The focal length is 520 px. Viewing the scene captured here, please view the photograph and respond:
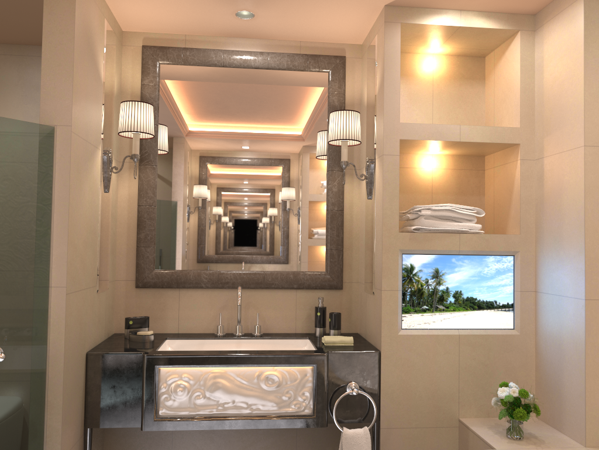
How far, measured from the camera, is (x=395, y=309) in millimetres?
2443

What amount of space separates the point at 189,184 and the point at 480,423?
188 cm

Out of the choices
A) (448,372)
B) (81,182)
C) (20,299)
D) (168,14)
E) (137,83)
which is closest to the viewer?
(81,182)

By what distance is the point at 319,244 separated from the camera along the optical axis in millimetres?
2894

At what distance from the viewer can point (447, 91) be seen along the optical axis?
2898 millimetres

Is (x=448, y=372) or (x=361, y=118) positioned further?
(x=361, y=118)

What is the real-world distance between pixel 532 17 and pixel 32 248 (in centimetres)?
406

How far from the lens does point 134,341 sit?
8.36 ft

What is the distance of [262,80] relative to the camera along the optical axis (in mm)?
2893

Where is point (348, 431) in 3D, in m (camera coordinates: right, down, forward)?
(0.22, 0.92, 2.32)

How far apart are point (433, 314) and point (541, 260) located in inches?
22.6

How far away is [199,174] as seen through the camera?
2.84m

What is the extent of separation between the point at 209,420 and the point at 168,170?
4.31 feet

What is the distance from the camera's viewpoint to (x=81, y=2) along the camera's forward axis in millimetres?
2133

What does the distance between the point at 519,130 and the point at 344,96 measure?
0.95 m

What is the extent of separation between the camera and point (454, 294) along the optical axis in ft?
8.18

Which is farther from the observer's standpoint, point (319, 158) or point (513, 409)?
point (319, 158)

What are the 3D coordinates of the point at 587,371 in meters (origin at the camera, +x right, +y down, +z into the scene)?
(1.19, 0.60, 2.13)

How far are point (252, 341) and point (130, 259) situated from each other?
80cm

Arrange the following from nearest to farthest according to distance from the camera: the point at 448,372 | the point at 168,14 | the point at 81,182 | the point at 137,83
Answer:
the point at 81,182 < the point at 448,372 < the point at 168,14 < the point at 137,83

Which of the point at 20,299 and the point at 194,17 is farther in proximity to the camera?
the point at 20,299

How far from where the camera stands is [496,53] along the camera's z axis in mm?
2792

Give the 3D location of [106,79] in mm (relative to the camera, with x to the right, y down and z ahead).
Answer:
(-937, -704, 2522)
